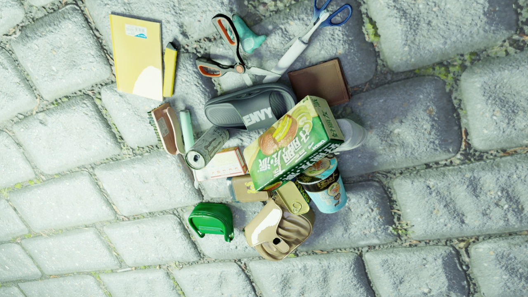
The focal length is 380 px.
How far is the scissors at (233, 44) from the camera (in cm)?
87.2
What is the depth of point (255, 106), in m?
0.852
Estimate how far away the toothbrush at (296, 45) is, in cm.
82.2
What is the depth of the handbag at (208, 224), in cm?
114.2
